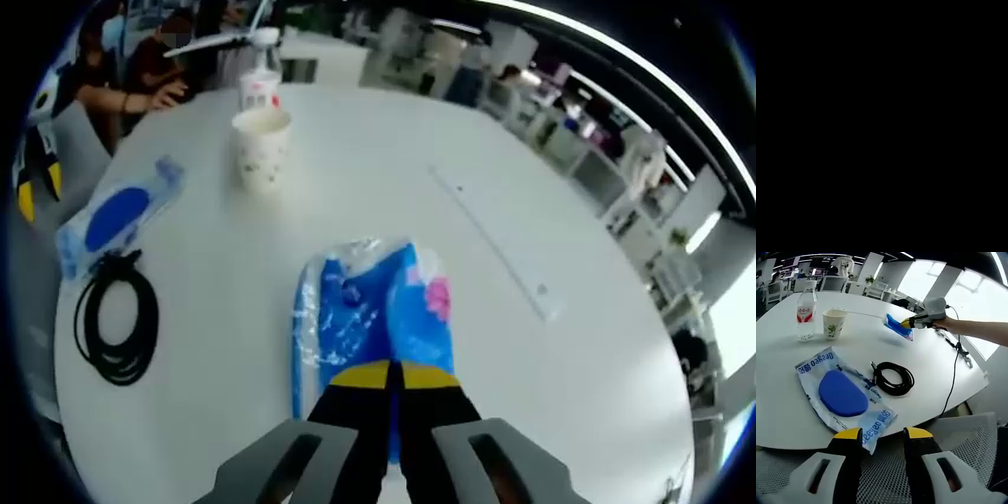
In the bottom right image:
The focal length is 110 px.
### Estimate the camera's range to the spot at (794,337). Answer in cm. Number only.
24.6

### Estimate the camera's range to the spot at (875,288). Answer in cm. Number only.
239.7

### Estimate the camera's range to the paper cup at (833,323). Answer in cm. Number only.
25.0

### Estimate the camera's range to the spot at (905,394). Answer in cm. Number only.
27.0

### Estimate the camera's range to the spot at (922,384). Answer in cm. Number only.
32.2

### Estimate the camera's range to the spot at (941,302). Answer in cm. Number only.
24.5

